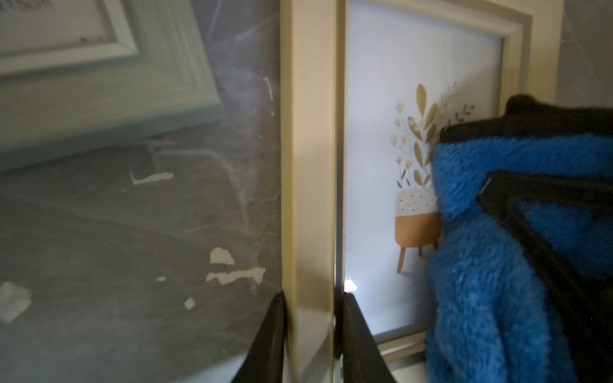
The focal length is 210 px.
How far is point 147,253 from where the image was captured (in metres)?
0.080

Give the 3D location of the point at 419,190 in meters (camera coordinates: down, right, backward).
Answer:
(0.002, 0.057, -0.110)

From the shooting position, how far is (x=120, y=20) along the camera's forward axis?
0.061m

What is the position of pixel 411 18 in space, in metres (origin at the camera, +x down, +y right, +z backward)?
(-0.073, 0.049, -0.099)

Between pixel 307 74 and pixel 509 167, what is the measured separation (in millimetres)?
95

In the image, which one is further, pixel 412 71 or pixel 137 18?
pixel 412 71

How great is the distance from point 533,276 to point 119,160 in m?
0.157

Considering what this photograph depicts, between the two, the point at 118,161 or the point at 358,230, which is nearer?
the point at 118,161

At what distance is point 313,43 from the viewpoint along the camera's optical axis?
7.4 cm

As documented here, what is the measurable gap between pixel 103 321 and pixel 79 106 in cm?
7.1

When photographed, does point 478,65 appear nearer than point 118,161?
No

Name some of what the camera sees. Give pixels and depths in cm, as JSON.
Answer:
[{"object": "blue microfibre cloth", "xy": [480, 265], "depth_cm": 8.7}]

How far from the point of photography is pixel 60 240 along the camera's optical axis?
2.85 inches

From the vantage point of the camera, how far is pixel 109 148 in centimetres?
7.4

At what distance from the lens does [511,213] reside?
0.089m

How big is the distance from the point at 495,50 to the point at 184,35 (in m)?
0.153

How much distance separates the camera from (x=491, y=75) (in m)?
0.119

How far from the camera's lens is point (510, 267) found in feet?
0.277
